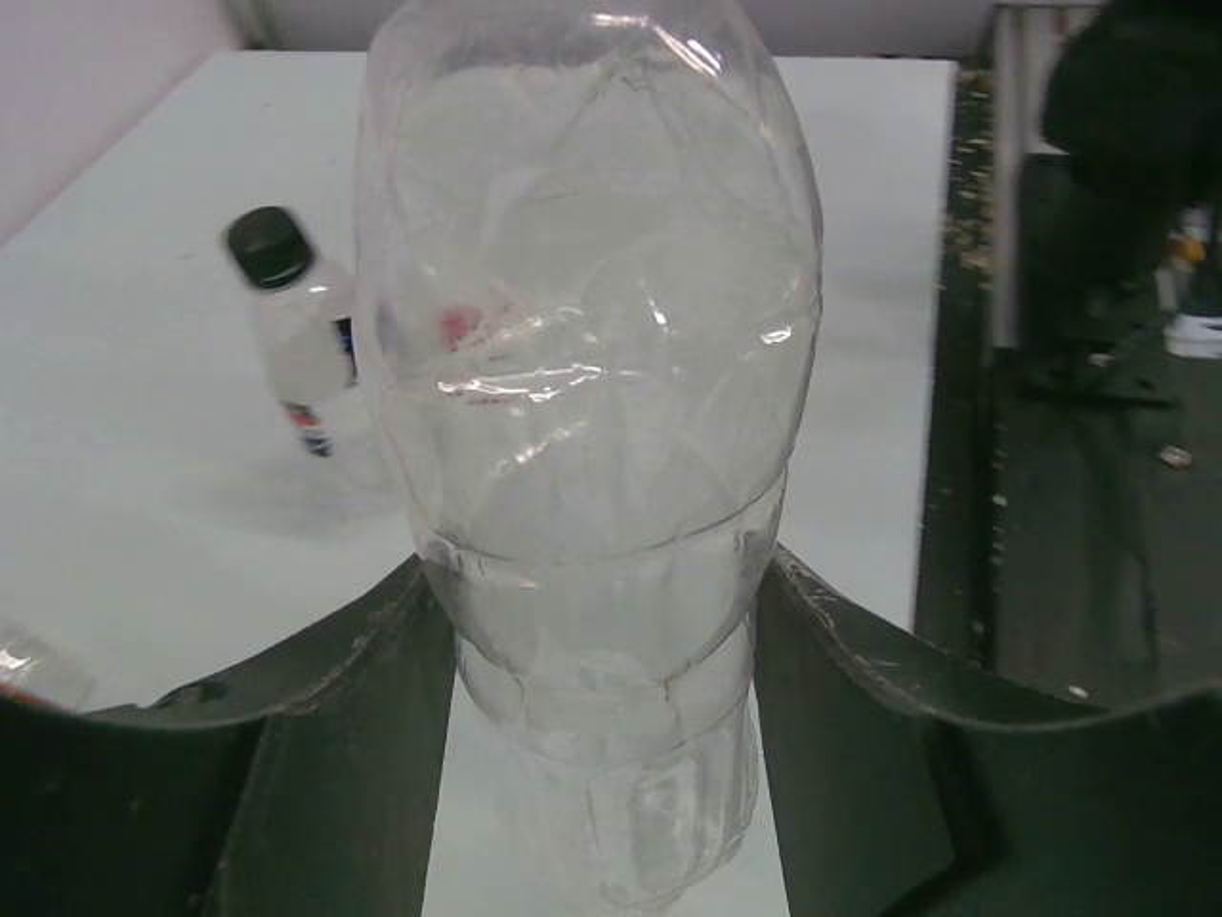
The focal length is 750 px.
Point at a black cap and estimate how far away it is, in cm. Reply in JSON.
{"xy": [264, 239], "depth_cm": 28.2}
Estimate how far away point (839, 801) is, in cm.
8.7
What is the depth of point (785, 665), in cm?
11.3
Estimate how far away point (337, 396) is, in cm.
32.6
